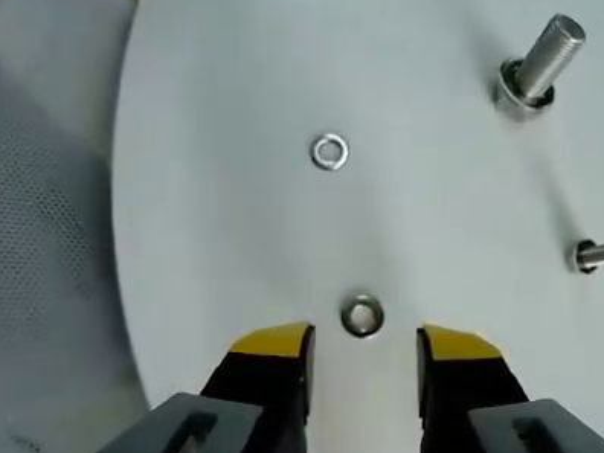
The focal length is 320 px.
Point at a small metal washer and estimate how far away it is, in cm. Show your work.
Location: (328, 142)
Endpoints: (310, 151), (348, 151)
Apparent span = 348 − 310 = 38 px
True span ≈ 1.8 cm
Depth = focal length × true span / apparent span = 320 × 1.8 / 38 = 15.2 cm
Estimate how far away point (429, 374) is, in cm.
7.4
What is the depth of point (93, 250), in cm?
14.4
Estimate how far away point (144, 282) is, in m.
0.14
